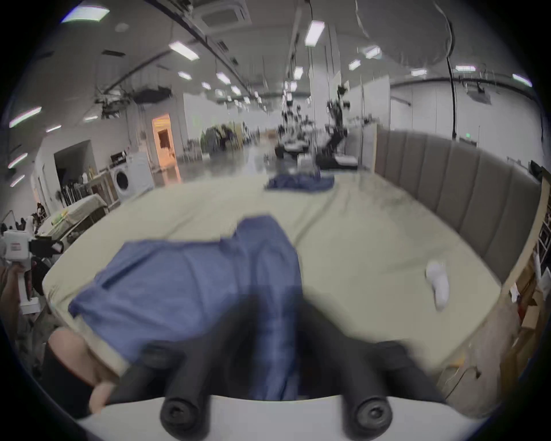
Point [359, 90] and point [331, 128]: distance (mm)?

Around 1470mm.

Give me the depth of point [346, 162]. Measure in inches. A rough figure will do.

Around 91in.

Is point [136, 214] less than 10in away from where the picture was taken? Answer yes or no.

No.

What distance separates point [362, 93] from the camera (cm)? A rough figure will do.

Looks like 233cm.

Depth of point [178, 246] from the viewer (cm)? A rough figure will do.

Its depth is about 44cm.

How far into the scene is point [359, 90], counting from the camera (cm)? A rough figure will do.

About 238cm from the camera.

